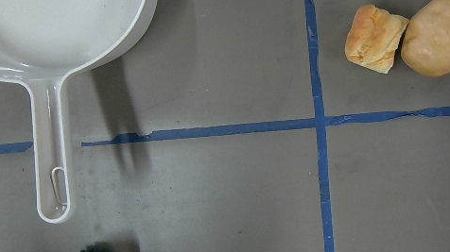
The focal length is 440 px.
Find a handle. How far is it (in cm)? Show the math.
Location: (50, 128)
Edge pixels: (44, 79), (57, 222)
Size in pixels = sqrt((57 - 44)^2 + (222 - 79)^2) = 144 px
Actual size: about 12.7 cm
Distance from the camera = focal length * actual size / size in pixels = 440 * 12.7 / 144 = 38.8 cm
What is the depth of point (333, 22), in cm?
44.5
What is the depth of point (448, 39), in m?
0.402
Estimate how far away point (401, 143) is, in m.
0.454
